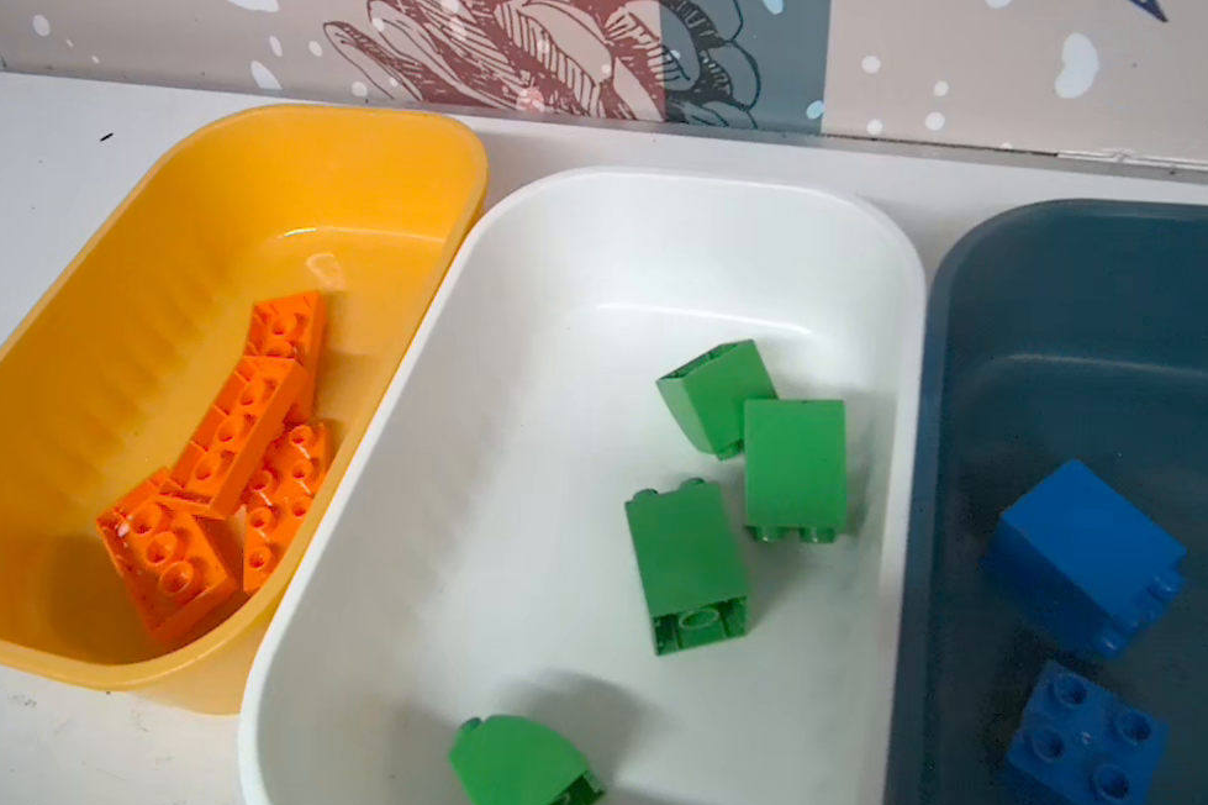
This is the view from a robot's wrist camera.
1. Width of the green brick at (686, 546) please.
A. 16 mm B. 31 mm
B. 31 mm
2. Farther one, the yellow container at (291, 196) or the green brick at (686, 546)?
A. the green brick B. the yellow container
B. the yellow container
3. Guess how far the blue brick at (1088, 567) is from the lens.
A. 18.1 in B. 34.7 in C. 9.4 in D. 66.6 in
C. 9.4 in
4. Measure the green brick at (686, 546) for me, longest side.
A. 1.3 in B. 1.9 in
B. 1.9 in
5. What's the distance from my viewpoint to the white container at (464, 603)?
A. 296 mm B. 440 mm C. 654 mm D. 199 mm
A. 296 mm
